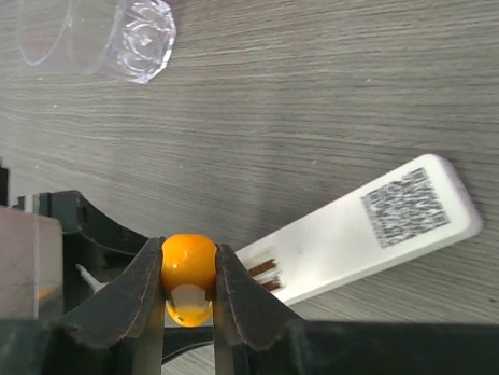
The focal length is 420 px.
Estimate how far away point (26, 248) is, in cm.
13.1
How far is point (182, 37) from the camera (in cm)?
31.0
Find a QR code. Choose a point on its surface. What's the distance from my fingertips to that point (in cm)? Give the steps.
Where the fingertips would meet: pixel (189, 250), depth: about 14.9 cm
QR code: pixel (404, 209), depth: about 17.4 cm
Ahead = object depth - fingertip depth = 17.4 - 14.9 = 2.5 cm
Right of the fingertips: about 8.9 cm
Down from the fingertips: about -1.4 cm
Straight-line distance = sqrt(ahead^2 + right^2 + down^2) = sqrt(2.5^2 + 8.9^2 + (-1.4)^2) = 9.3 cm
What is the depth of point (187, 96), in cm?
30.2
